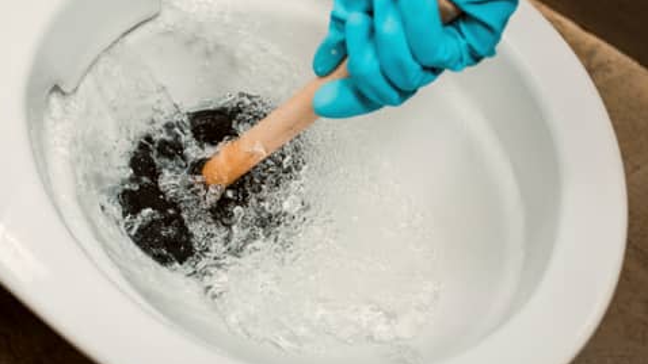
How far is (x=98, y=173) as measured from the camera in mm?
788

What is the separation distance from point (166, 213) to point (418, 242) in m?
0.19

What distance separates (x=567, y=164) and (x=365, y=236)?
6.5 inches

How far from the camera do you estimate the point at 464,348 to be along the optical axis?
0.71 metres

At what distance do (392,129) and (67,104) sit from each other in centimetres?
25

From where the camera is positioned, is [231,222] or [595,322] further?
[231,222]

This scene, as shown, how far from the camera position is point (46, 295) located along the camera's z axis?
646 millimetres

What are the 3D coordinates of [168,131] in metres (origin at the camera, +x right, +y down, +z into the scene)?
(-0.12, -0.04, 0.84)

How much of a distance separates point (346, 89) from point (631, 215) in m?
0.62

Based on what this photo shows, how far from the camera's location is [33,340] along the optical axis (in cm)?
108

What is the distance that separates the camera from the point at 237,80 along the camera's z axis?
873mm

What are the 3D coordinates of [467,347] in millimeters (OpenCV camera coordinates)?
(92, 107, 704)

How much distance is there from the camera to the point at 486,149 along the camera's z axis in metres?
0.82

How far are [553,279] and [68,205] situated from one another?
0.33 meters

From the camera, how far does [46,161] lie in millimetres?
744

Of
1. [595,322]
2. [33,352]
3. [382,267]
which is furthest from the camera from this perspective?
[33,352]

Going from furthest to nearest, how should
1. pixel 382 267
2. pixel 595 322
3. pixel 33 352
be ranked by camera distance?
pixel 33 352 → pixel 382 267 → pixel 595 322

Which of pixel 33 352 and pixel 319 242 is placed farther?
pixel 33 352

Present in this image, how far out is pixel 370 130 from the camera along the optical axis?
0.86 metres

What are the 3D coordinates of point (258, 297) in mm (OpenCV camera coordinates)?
(-47, 83, 772)

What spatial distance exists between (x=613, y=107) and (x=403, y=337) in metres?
0.59

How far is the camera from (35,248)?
0.66m

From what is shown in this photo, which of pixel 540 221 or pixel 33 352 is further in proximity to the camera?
pixel 33 352
